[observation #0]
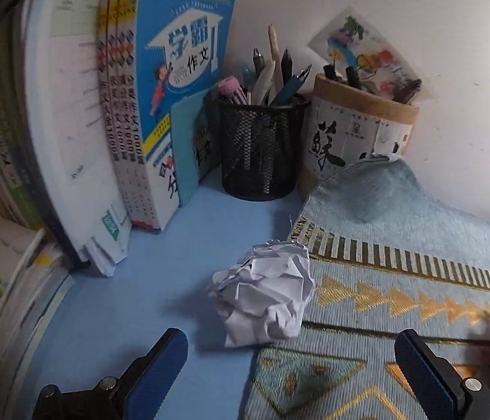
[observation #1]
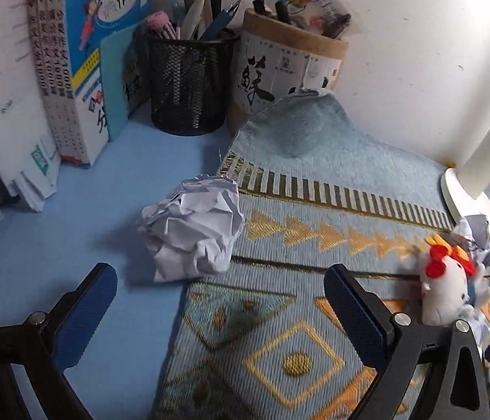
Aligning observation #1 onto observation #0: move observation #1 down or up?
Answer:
Down.
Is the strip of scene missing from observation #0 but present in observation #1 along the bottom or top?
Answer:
Bottom.
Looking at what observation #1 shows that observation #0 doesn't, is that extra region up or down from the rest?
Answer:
Down.
